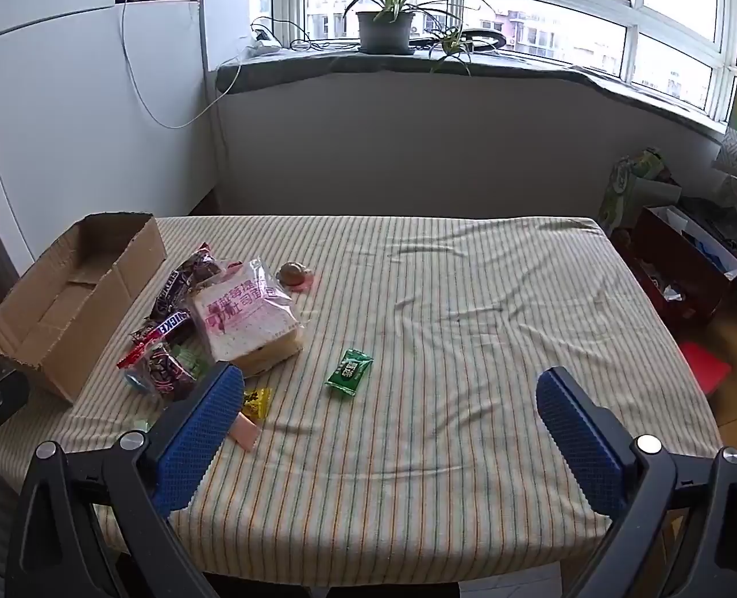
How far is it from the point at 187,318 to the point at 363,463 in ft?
0.71

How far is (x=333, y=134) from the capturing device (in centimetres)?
77.3

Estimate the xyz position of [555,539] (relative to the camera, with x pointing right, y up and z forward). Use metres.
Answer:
(0.122, -0.169, 0.175)

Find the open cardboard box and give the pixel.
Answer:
[70, 300]

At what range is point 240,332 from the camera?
284 mm

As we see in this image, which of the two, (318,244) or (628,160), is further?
(628,160)

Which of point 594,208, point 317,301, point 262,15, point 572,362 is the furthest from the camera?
point 262,15

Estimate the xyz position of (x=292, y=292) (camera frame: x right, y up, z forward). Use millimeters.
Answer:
(-80, 6, 365)

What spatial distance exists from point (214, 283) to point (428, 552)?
0.950ft

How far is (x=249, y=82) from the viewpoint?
70.0cm

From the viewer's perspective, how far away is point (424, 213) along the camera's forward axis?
890mm

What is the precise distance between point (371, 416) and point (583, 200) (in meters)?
0.89

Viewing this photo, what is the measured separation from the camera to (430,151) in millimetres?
778

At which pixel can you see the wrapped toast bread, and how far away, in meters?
(248, 320), 0.288 meters

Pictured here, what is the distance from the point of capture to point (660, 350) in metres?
0.27

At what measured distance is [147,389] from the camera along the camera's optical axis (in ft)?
0.86

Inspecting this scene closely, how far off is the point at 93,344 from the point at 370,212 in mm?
741

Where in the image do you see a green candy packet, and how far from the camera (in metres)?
(350, 372), 0.285 metres

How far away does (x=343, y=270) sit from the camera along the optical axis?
1.286 feet

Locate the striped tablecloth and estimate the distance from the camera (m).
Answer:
[472, 317], 0.334 m

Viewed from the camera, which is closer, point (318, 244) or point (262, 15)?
point (318, 244)
